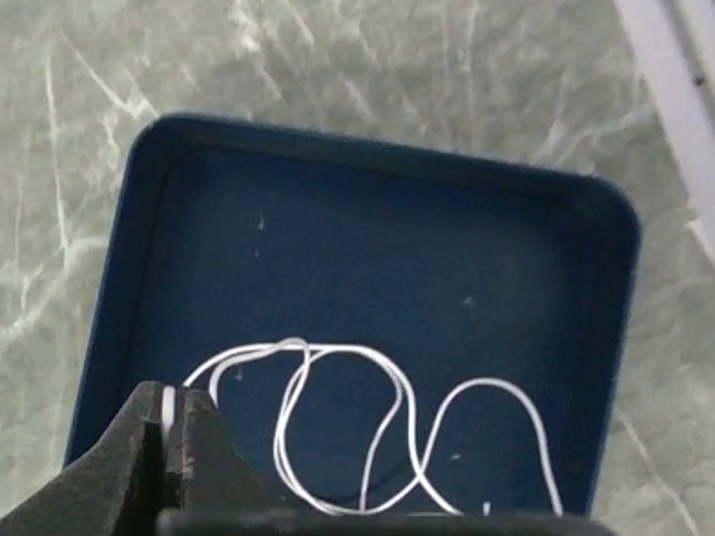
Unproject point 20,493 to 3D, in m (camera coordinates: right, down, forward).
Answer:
(-0.152, 0.102, 0.334)

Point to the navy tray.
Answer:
(203, 221)

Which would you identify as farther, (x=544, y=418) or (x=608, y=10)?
(x=608, y=10)

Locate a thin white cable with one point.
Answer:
[389, 423]

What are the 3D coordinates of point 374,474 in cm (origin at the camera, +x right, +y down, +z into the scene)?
(0.6, 8.6, 33.2)

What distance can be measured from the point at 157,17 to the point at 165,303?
0.132 meters

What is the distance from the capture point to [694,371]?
338 millimetres

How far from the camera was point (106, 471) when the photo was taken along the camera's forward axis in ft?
0.317

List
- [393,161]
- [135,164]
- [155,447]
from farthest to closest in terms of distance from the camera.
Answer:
[393,161] → [135,164] → [155,447]

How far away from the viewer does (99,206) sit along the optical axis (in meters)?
0.349

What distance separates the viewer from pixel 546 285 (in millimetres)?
340

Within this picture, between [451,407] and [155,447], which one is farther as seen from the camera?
[451,407]

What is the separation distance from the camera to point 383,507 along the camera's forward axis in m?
0.329

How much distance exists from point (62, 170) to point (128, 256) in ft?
0.235

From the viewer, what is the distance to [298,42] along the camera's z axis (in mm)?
356

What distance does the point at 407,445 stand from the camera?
33.4 centimetres

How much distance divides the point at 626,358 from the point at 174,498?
28.0 cm

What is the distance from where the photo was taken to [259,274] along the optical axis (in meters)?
0.343

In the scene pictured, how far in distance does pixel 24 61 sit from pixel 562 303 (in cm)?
26.4
